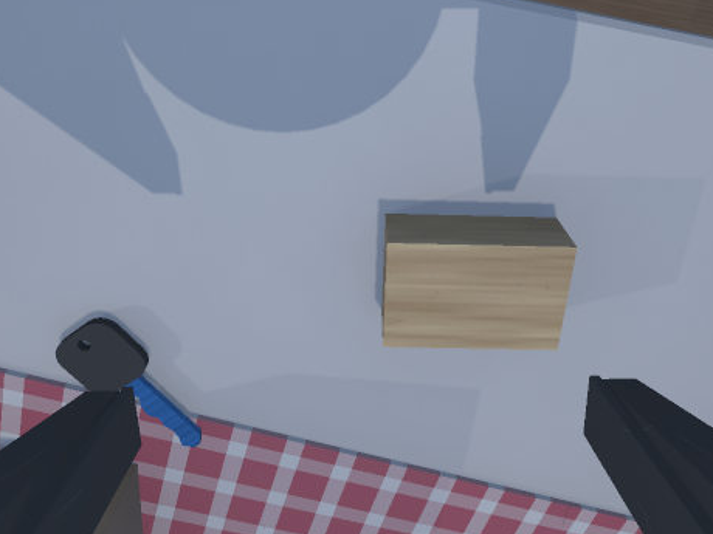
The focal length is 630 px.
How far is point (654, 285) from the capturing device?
7.51 inches

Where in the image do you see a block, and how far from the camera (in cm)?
(475, 282), 16.8 cm

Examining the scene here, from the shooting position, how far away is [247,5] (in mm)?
157

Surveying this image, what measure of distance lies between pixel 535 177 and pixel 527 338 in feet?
0.15

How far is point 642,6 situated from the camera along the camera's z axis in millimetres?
842

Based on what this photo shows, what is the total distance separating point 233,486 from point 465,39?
17.0 cm

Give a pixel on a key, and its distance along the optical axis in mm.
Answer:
(120, 369), 201 mm

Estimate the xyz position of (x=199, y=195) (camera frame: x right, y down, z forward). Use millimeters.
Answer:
(-45, -20, 180)

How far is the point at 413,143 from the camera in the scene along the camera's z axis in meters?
0.17

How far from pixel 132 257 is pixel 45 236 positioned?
25 millimetres

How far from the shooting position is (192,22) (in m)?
0.16

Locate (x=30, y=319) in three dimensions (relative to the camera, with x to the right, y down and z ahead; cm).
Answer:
(-10.2, 1.6, 20.0)

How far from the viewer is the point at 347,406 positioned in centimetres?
21.4

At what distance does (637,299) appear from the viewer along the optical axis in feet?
0.63

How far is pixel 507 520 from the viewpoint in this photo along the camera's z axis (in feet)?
0.77
